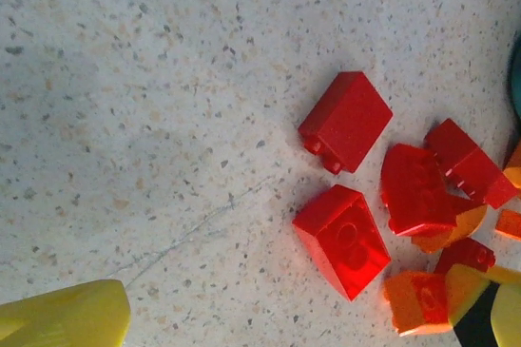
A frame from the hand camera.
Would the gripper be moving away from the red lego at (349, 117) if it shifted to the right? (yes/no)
No.

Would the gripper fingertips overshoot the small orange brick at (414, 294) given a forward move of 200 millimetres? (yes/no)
Yes.

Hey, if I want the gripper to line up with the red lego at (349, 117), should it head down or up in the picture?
up

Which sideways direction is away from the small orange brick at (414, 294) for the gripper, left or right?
left

